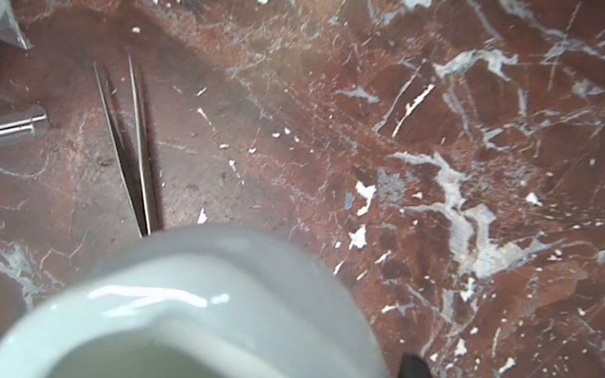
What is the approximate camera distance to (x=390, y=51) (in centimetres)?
24.6

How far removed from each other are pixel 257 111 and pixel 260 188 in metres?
0.038

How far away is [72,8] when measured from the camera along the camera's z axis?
0.832 ft

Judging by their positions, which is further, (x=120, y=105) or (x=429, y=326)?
(x=429, y=326)

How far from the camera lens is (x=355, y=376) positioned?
7.8cm

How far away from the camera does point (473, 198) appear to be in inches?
10.41

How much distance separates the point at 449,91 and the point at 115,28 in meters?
0.170

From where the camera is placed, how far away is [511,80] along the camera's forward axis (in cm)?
24.4

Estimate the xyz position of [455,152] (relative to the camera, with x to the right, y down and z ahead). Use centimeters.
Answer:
(8.0, -1.9, 25.8)

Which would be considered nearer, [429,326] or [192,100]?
[192,100]

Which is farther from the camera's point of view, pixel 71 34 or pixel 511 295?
pixel 511 295

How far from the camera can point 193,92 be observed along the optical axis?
0.261 metres

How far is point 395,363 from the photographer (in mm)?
295

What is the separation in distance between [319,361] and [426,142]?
0.197 metres

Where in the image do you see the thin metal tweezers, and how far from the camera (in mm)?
(133,145), 272 mm

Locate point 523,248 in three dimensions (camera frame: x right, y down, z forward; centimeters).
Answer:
(12.0, 2.9, 27.0)

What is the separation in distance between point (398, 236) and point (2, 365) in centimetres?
21.0

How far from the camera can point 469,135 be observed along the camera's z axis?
25.5 centimetres
